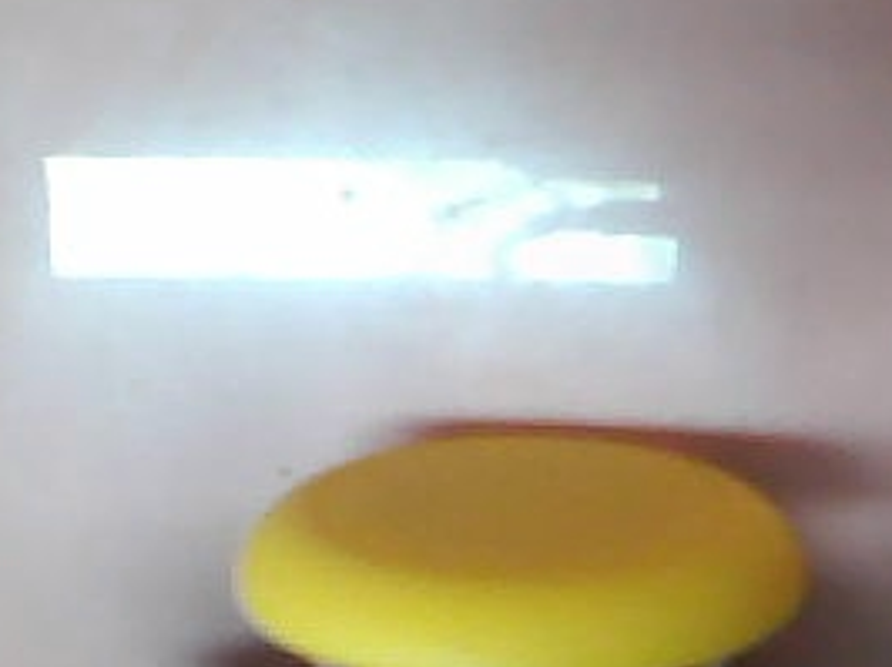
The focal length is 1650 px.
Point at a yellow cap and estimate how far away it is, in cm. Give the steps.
Position in the image: (528, 578)
Opposite edges: (242, 574), (798, 600)
Apparent size = √((798 - 242)² + (600 - 574)²) = 557 px
Real size ≈ 3.9 cm
Distance from the camera = focal length × real size / apparent size = 1650 × 3.9 / 557 = 11.6 cm
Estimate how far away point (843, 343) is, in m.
0.13
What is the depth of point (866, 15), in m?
0.13
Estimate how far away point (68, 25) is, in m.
0.14
